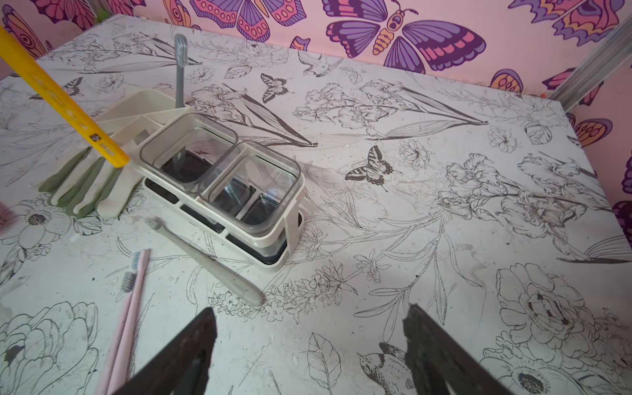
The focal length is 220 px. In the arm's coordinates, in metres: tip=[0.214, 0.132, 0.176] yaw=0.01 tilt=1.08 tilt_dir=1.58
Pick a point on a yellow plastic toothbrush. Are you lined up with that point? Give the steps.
Yellow plastic toothbrush: at (51, 91)
Spot straight below the gripper: (311, 345)
Error right in the image ≈ -0.185 m
Error up in the image ≈ 0.131 m
Image right, in the arm's axes = (cos(yaw), sin(yaw)) = (cos(0.01), sin(0.01)) = (1.000, 0.010)
Image up, in the arm's axes = (-sin(yaw), cos(yaw)) = (-0.010, 1.000)
Move = error right × image right + error up × image up = -0.185 × (1.000, 0.010) + 0.131 × (-0.010, 1.000) = (-0.186, 0.129) m
Goal = tip + move = (0.214, 0.132) + (-0.186, 0.129) = (0.028, 0.261) m
Distance to move = √((-0.186)² + 0.129²) = 0.226 m
Lined up (within 0.02 m)? 0.226 ≥ 0.02, so no
